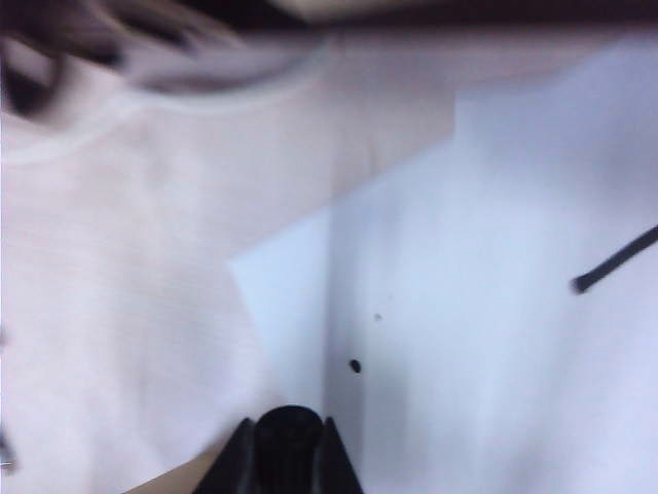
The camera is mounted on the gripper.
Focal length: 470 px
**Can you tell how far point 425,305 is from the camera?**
0.168 metres

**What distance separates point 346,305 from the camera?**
0.182 metres

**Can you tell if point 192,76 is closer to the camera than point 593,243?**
nope

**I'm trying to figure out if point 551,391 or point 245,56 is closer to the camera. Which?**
point 551,391

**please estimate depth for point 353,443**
0.188 metres

